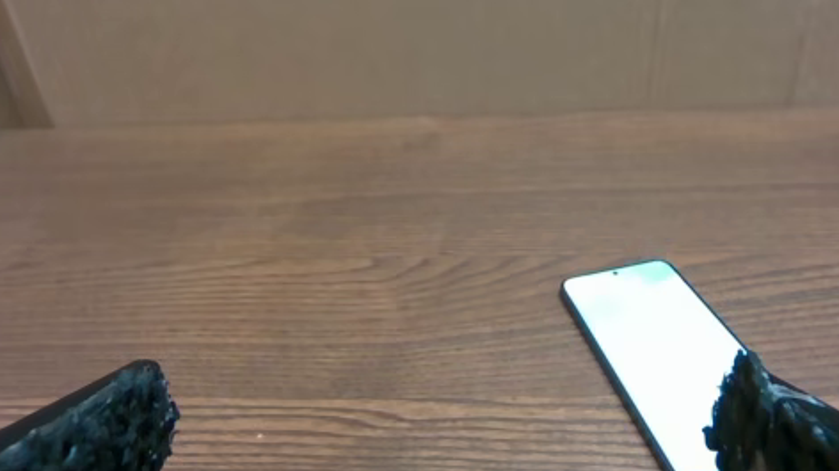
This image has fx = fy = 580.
Looking down the gripper's axis, how far ahead of the tips is the phone? I need it in cm.
17.0 centimetres.
lateral offset of the phone from the gripper fingers? I need it in cm.
Right by 11.2 centimetres.
